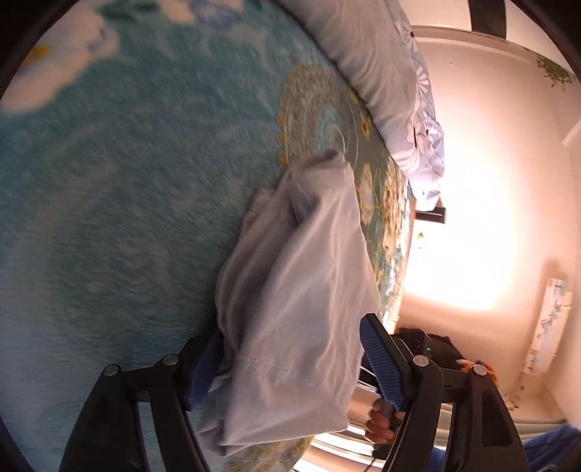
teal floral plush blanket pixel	(109, 218)
